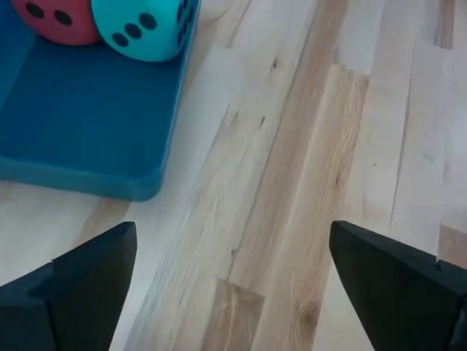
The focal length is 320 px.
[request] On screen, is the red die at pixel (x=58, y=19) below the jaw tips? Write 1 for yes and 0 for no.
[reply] 0
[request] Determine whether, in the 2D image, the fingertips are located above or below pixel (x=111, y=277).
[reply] above
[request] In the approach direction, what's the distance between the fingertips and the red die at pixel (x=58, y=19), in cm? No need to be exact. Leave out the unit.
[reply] 24
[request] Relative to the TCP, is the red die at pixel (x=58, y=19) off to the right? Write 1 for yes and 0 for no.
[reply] 0
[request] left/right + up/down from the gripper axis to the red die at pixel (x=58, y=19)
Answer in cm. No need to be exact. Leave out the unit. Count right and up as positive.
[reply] -16, 10
